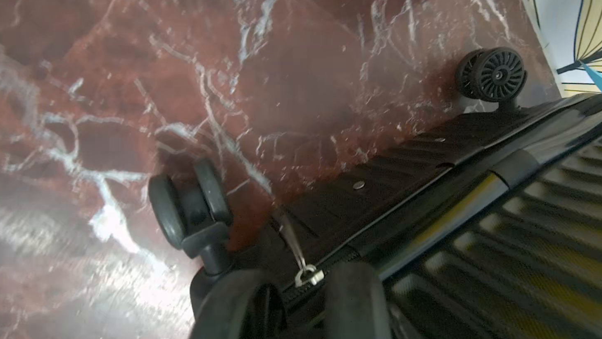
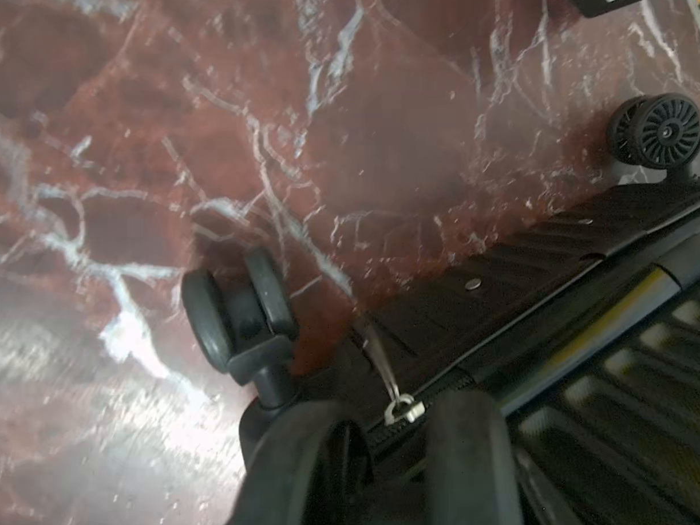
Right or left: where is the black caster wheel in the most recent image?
right
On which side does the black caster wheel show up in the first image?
right
